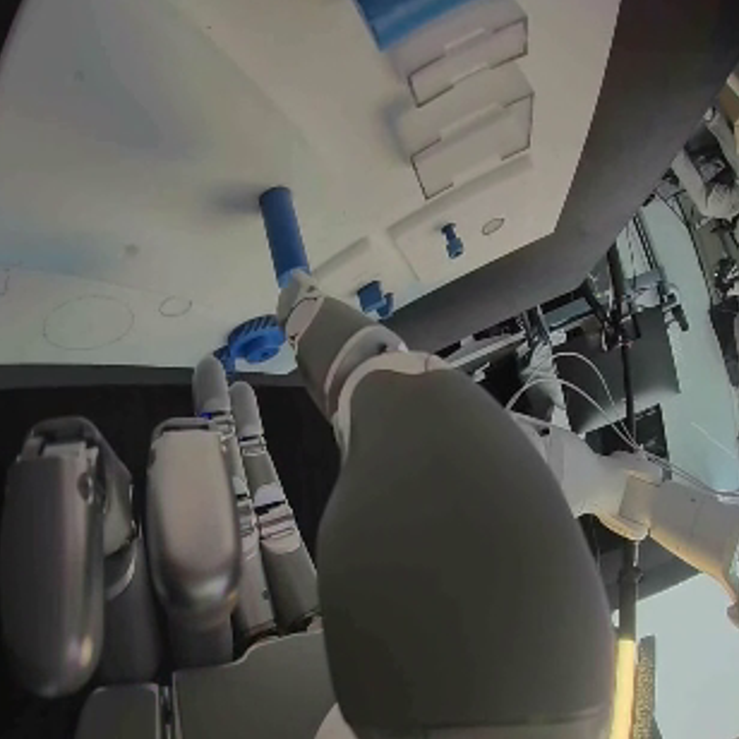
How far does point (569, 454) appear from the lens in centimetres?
37.3

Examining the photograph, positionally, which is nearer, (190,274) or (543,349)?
(190,274)

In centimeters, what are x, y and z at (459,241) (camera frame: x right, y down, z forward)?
(7.0, -8.0, 24.3)

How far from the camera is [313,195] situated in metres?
0.18

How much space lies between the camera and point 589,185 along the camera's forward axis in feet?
0.91

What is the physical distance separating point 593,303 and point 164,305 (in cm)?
100.4

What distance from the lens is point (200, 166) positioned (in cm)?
12.5

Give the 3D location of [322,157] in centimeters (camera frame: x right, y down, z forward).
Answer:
(-2.2, -8.8, 15.5)

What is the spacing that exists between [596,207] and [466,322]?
12.06 inches

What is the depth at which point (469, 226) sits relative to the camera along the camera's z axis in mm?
258

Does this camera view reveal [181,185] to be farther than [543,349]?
No

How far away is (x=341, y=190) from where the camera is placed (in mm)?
183

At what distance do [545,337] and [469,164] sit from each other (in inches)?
52.44

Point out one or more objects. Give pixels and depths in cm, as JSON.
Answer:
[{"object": "peg", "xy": [286, 231], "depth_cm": 14.2}]

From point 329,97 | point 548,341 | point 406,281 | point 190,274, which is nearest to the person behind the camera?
point 329,97

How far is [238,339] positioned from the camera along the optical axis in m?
0.28

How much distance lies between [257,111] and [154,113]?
0.135ft

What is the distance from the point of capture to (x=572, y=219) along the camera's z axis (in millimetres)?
339
